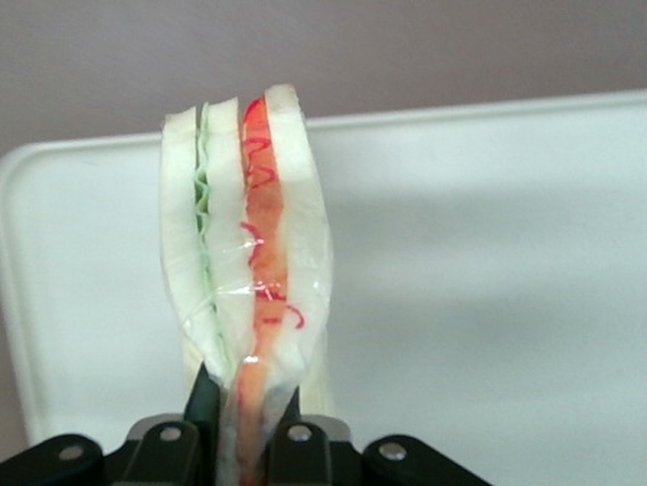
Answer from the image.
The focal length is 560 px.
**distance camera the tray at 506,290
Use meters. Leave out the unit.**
0.310

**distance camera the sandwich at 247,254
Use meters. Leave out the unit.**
0.147

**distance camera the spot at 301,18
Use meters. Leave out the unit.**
0.273

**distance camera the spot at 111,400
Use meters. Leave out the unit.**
0.315

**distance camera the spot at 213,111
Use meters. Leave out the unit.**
0.168

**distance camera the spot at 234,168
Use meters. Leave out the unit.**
0.158

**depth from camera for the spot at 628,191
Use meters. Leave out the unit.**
0.299

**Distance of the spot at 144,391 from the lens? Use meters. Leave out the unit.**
0.315

